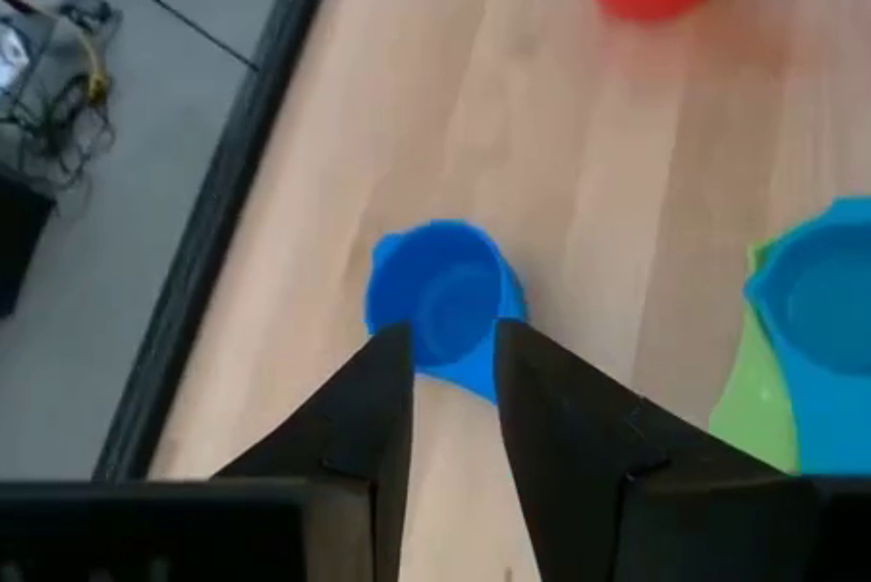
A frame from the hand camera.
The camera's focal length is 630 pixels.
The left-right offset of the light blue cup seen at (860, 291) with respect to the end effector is 170 millimeters to the right.
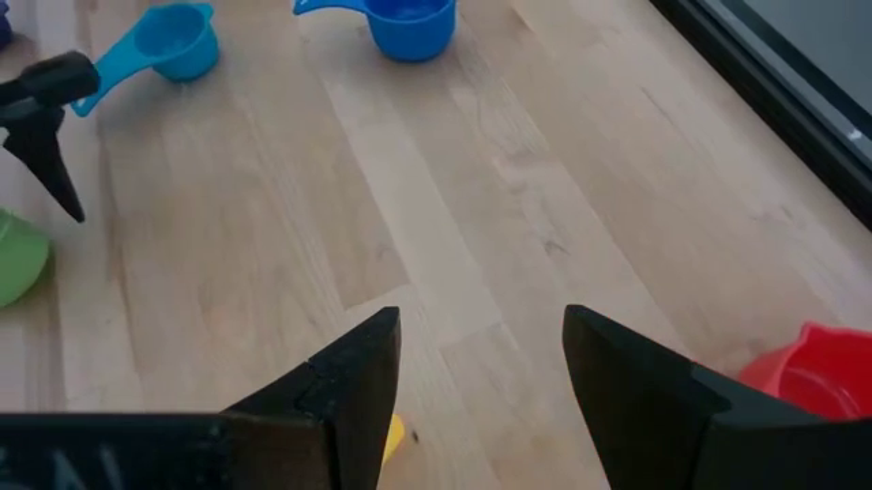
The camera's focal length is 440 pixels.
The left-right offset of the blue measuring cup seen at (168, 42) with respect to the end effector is 244 millimeters to the left.
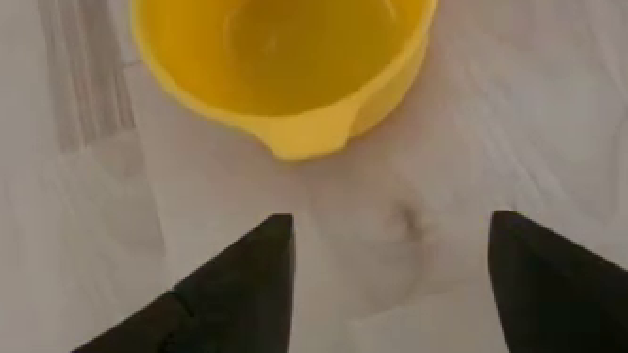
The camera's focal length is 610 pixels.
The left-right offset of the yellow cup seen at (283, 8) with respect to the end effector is 26 millimeters to the left.
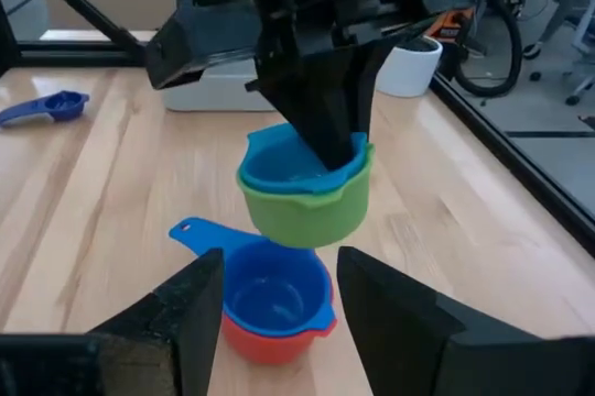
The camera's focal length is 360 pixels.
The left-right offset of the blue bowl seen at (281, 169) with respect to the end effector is 11 millimeters to the right.
